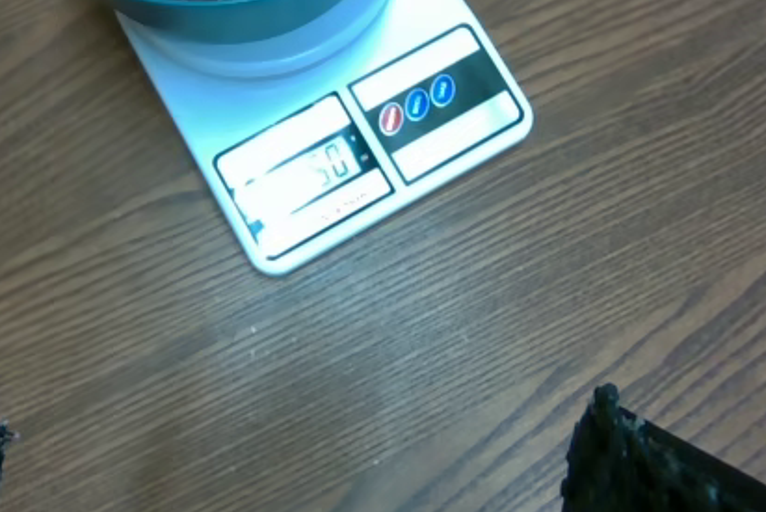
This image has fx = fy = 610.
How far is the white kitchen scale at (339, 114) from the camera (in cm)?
29.6
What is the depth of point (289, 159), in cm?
28.1
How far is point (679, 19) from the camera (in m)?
0.312
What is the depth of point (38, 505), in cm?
26.7
